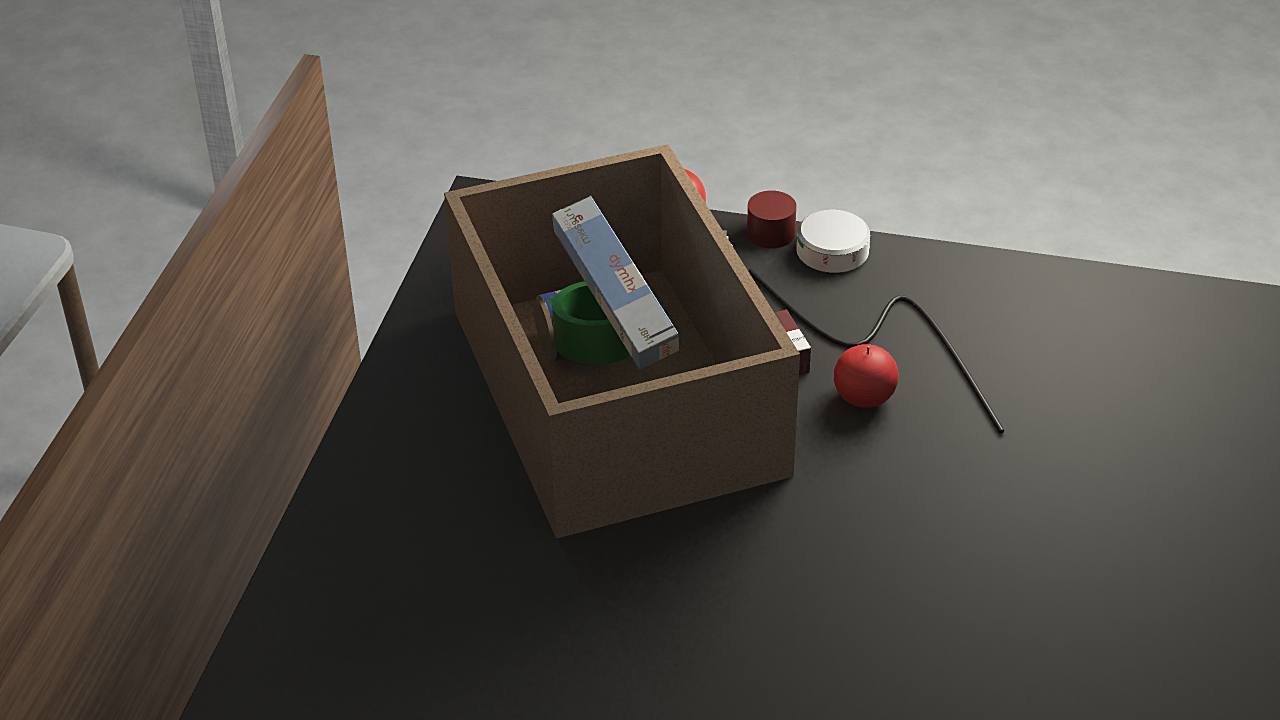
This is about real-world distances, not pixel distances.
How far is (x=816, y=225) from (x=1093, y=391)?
38.5 cm

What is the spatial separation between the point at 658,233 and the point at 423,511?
0.46 metres

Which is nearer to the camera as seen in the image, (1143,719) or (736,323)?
(1143,719)

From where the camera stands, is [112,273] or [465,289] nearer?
[465,289]

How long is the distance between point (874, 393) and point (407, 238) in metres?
1.54

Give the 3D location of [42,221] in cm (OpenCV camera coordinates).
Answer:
(-104.8, -24.3, 361.6)

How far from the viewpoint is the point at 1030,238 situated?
3.55 meters

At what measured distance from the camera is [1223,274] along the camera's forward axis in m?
3.47

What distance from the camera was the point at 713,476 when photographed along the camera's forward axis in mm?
2109

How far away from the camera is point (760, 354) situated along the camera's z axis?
2039 mm

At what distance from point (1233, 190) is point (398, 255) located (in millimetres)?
1471

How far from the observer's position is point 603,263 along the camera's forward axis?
213.6cm

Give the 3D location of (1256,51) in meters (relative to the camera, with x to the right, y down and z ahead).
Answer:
(1.189, -0.595, 3.975)

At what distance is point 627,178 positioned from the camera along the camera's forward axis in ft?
7.55

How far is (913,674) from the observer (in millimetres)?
1950

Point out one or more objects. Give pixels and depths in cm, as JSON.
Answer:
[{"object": "can", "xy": [833, 241], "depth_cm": 239.0}, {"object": "box", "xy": [615, 282], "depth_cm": 212.5}]

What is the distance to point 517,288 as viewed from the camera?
2.35m

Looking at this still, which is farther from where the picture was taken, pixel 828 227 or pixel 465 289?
pixel 828 227
